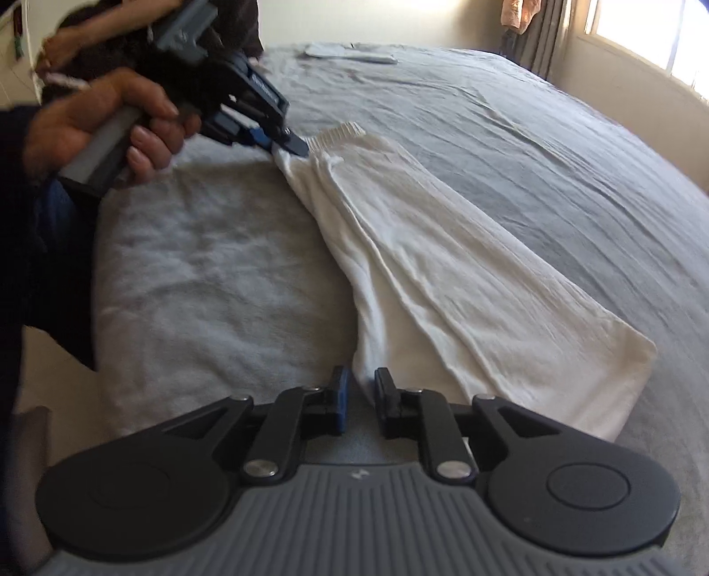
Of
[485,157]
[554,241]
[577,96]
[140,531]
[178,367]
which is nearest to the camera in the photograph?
[140,531]

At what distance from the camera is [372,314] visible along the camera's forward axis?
0.168 meters

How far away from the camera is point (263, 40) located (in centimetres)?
129.3

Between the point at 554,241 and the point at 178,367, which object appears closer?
the point at 178,367

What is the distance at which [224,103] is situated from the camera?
22.7cm

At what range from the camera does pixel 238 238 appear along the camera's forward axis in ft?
0.766

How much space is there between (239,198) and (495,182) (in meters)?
0.270

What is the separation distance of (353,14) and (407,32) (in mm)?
425

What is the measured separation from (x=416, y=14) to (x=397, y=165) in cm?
213.5

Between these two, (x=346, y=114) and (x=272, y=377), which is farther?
(x=346, y=114)

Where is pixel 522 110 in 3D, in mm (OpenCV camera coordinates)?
(389, -435, 619)

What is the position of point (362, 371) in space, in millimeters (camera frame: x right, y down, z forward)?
(2, 35, 147)

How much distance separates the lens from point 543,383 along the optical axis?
16.8 centimetres

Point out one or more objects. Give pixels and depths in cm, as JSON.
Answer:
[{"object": "white garment", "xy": [443, 265], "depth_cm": 21.6}, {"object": "bed", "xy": [531, 146], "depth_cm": 44.4}]

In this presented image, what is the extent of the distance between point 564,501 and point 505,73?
1514mm

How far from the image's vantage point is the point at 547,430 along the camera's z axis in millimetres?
65

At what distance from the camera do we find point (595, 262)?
0.264 meters

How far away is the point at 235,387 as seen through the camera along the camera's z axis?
6.18 inches
